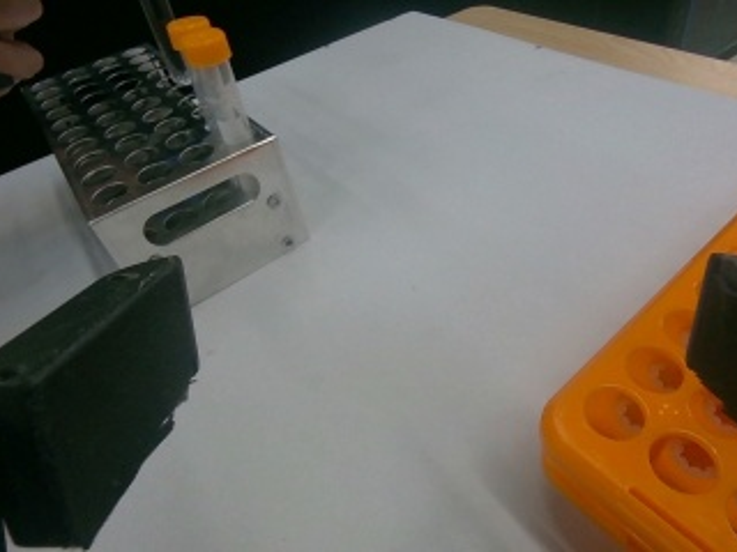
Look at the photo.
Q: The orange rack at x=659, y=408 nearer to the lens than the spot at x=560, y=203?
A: Yes.
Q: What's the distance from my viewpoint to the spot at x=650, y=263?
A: Roughly 25.4 cm.
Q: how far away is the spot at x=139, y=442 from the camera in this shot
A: Roughly 7.3 cm.
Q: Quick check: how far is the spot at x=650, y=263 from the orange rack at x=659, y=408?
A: Roughly 13.0 cm.
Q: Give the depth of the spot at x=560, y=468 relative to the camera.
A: Roughly 15.4 cm.
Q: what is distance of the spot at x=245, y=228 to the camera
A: Roughly 29.1 cm.
